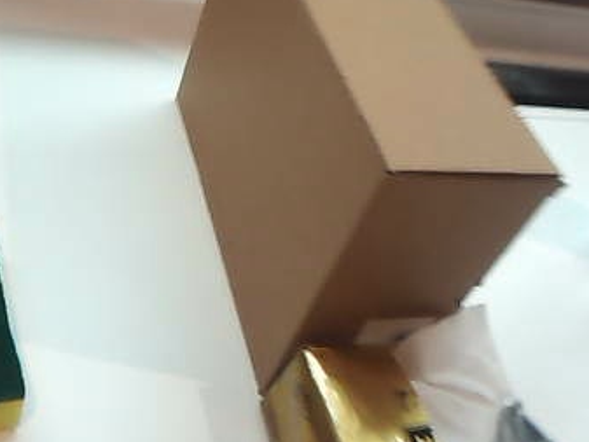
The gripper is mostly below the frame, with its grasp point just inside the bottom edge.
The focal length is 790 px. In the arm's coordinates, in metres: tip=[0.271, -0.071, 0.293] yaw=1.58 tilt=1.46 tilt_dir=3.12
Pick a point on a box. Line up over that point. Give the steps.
Box: pixel (357, 117)
Where the gripper would land: below the picture
Gap right in the picture ~ 0.078 m
Gap up in the picture ~ 0.220 m
Picture right, in the arm's axes = (cos(yaw), sin(yaw)) = (cos(1.58), sin(1.58)) = (-0.009, 1.000)
Picture up, in the arm's axes = (-sin(yaw), cos(yaw)) = (-1.000, -0.009)
Move = gap right * picture right + gap up * picture up = 0.078 * (-0.009, 1.000) + 0.220 * (-1.000, -0.009) = (-0.221, 0.076) m
Target = tip + move = (0.271, -0.071) + (-0.221, 0.076) = (0.050, 0.005) m
Length of the move = sqrt((-0.221)**2 + 0.076**2) = 0.234 m
Lined up before moving (within 0.02 m)? 0.234 >= 0.02, so no
